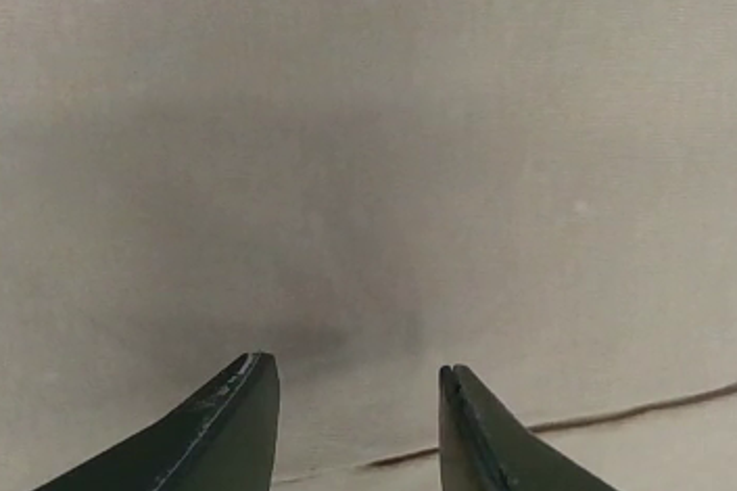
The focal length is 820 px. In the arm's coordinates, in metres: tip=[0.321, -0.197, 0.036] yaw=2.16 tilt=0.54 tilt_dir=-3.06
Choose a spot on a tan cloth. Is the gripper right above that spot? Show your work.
Tan cloth: pixel (610, 155)
Spot straight below the gripper: (332, 334)
Error right in the picture ≈ 0.058 m
Error up in the picture ≈ 0.032 m
Picture right, in the arm's axes = (cos(yaw), sin(yaw)) = (cos(2.16), sin(2.16)) = (-0.556, 0.831)
Picture up, in the arm's axes = (-sin(yaw), cos(yaw)) = (-0.831, -0.556)
Move = error right × picture right + error up × picture up = 0.058 × (-0.556, 0.831) + 0.032 × (-0.831, -0.556) = (-0.059, 0.030) m
New position = tip + move = (0.321, -0.197) + (-0.059, 0.030) = (0.262, -0.167) m
Distance to move = √((-0.059)² + 0.030²) = 0.066 m
Lined up (within 0.02 m)? 0.066 ≥ 0.02, so no
